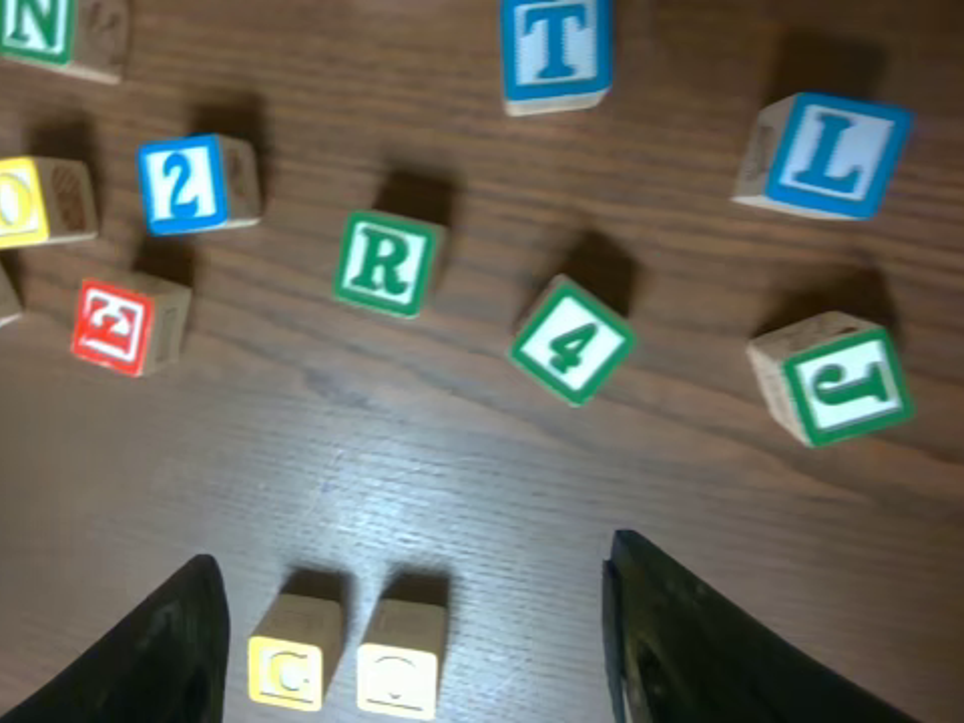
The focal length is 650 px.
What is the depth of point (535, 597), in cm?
25.9
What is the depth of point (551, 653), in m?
0.263
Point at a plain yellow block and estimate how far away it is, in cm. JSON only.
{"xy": [400, 649], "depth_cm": 24.1}
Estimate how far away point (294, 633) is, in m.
0.255
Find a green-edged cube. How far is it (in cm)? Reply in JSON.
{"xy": [575, 342], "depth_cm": 20.5}
